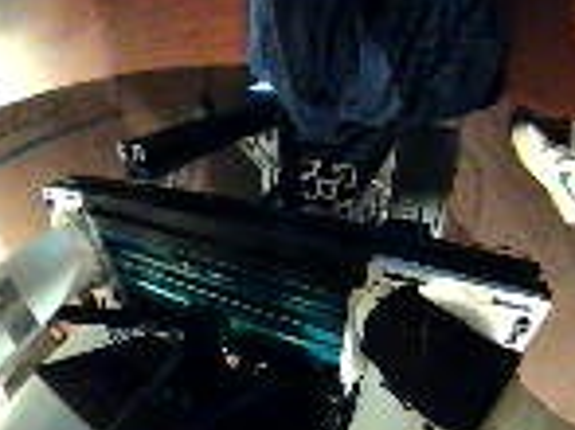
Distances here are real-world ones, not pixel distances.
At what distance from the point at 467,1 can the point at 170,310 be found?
410 mm

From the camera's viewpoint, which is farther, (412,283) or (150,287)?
(150,287)

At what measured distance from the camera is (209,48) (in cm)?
12.5

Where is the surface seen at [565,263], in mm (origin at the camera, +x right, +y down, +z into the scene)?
(862, 127, 667)

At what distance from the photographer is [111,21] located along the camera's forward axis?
14.2cm

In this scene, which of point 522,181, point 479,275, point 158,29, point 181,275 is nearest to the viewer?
point 158,29

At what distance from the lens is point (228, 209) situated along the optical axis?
265 millimetres

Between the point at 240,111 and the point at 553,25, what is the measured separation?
468 mm

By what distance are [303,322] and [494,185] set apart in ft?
2.441

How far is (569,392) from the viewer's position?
0.801 meters

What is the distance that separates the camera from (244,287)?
0.274 metres

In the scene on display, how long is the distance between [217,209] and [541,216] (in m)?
0.884

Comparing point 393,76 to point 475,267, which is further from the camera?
point 475,267

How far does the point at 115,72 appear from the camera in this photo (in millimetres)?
158

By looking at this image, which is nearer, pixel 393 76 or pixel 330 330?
pixel 393 76

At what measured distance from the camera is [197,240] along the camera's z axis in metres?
0.274

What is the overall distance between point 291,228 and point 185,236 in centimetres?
11.5

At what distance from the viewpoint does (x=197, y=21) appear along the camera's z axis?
12.1cm

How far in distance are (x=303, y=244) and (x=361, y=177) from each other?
0.243 feet

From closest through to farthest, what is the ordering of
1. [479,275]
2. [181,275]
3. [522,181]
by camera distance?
[479,275], [181,275], [522,181]

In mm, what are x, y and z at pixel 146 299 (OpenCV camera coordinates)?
(-198, 111, 384)

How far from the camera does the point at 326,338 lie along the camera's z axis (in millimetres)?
257

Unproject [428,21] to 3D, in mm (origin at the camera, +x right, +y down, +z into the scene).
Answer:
(44, -66, 82)
